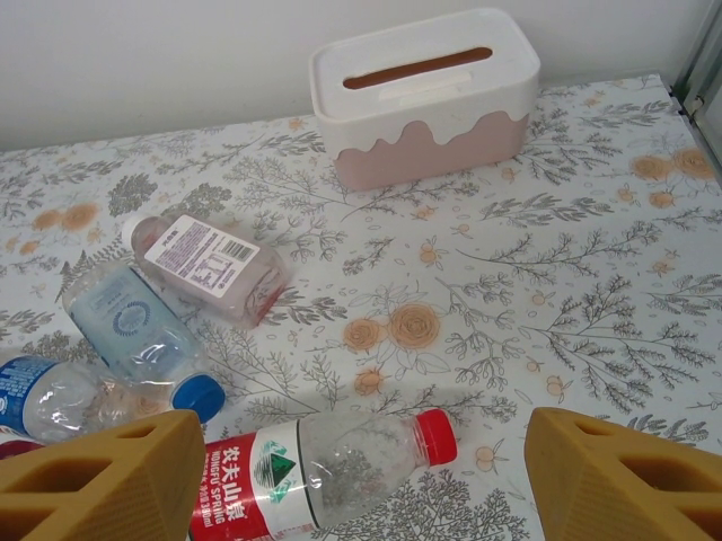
whats closer to the camera the spot at pixel (120,453) or the small white-pink slotted box at (422,96) the spot at pixel (120,453)
At what distance from the camera does the spot at pixel (542,476) appear? roughly 87 mm
For this photo, is the pink-tinted bottle at (208,265) or the spot at pixel (578,491) closer to the camera? the spot at pixel (578,491)
The spot at pixel (111,99) is how far from the camera? roughly 555 mm
How far off is the spot at pixel (352,166) from whoever took this picture? roughly 397 mm
Less than 150 mm between the lens and the spot at pixel (394,507)? no
How far does the camera sit from the spot at pixel (160,117)? roughly 574 mm
dist the spot at pixel (120,453) to the small white-pink slotted box at (422,96)? roughly 347 mm
